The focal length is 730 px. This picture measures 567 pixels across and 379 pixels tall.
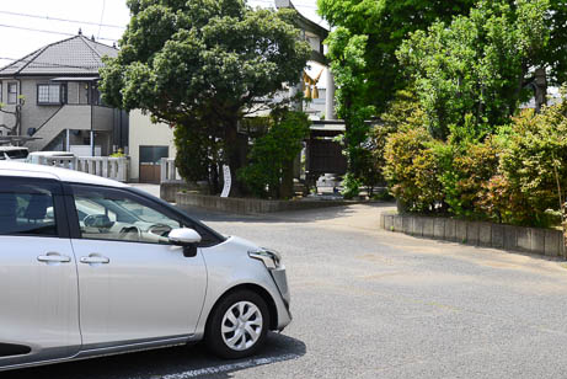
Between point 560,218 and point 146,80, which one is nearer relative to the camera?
point 560,218

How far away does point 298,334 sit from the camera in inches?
288

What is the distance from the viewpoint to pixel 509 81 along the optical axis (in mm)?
16032

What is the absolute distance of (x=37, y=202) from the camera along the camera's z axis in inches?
222

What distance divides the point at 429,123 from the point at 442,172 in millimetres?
1599

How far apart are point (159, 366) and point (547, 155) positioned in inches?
358

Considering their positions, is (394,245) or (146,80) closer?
(394,245)

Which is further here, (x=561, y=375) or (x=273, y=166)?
(x=273, y=166)

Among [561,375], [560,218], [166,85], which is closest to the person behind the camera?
[561,375]

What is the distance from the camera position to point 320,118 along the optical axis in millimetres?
33057

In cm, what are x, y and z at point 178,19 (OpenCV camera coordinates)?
(-317, -517, 2214)

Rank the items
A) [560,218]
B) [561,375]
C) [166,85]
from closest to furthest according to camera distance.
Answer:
[561,375]
[560,218]
[166,85]

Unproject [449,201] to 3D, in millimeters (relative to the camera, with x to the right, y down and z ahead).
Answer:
(3562, 250, 15430)

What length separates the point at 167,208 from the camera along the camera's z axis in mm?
6240

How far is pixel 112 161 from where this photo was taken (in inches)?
1395

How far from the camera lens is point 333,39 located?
958 inches

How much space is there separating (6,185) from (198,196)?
18.0m

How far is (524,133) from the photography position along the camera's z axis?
13.4 meters

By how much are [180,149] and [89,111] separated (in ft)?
53.9

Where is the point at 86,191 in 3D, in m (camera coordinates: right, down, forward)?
(-1.57, 0.01, 5.88)

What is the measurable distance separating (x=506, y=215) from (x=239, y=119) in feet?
36.5

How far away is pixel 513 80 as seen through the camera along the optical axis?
16.2 meters

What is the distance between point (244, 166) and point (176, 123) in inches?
106
